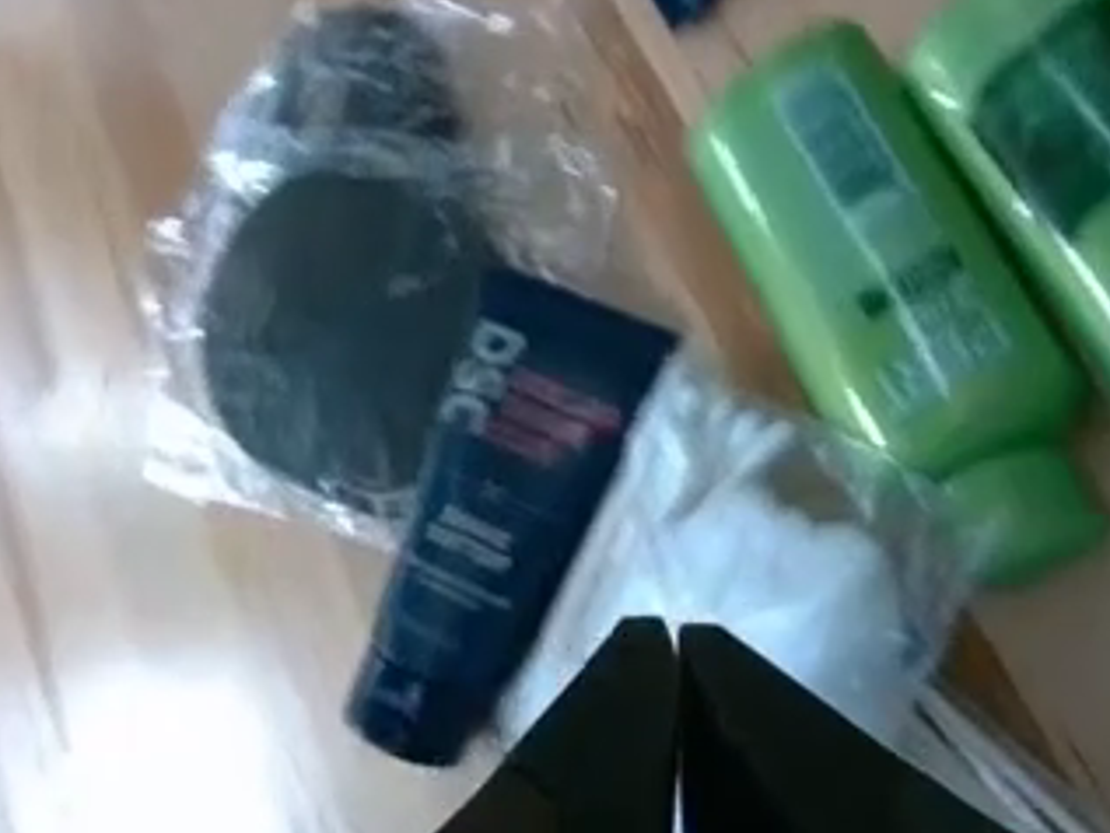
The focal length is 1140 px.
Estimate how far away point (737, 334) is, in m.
0.223
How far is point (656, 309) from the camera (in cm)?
23.5
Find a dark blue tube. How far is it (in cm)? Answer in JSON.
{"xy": [562, 362], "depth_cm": 23.5}
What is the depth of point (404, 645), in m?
0.238
